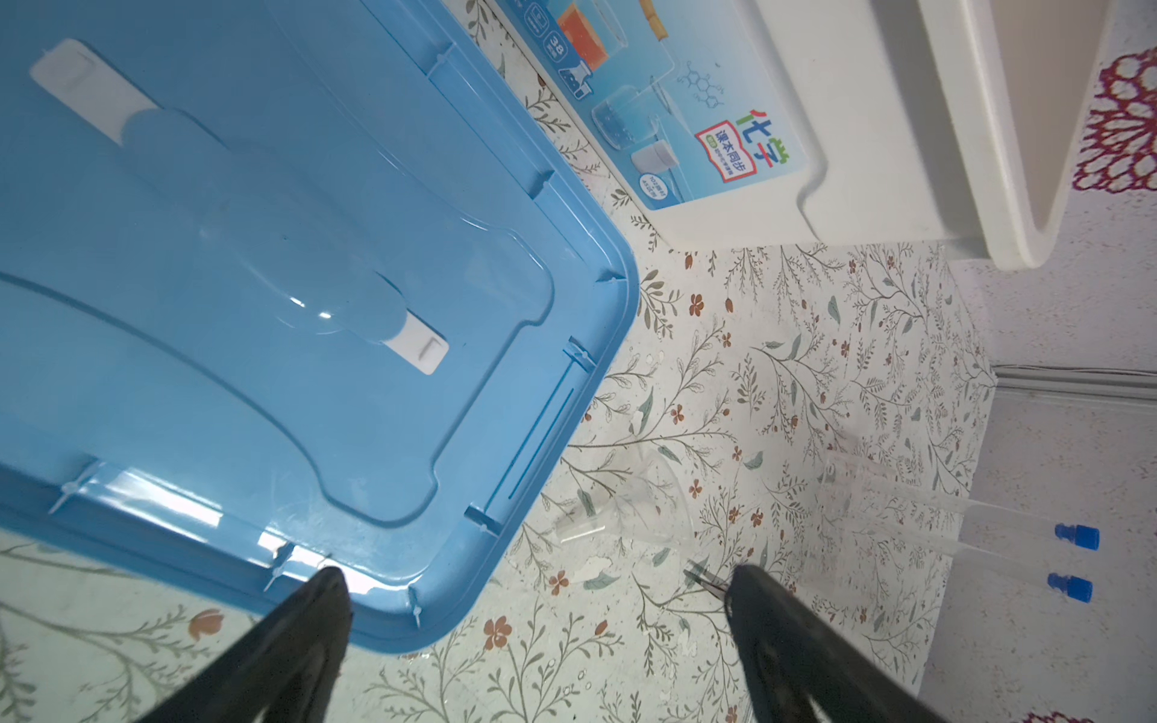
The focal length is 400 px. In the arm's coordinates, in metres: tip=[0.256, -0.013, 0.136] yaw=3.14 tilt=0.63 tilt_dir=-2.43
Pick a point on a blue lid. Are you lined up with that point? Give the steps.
Blue lid: pixel (319, 277)
Where the gripper would land if it went straight down: (417, 449)
Gap right in the picture: about -0.040 m
Gap up in the picture: about 0.078 m
Picture right, in the arm's axes = (cos(yaw), sin(yaw)) = (cos(3.14), sin(3.14)) = (-1.000, 0.002)
Picture up, in the arm's axes = (-sin(yaw), cos(yaw)) = (-0.002, -1.000)
Move = gap right * picture right + gap up * picture up = -0.040 * (-1.000, 0.002) + 0.078 * (-0.002, -1.000) = (0.040, -0.078) m
Goal = tip + move = (0.256, -0.013) + (0.040, -0.078) = (0.296, -0.091) m
Length of the move = sqrt(0.040^2 + (-0.078)^2) = 0.088 m
Lined up (within 0.02 m)? 0.088 >= 0.02, so no
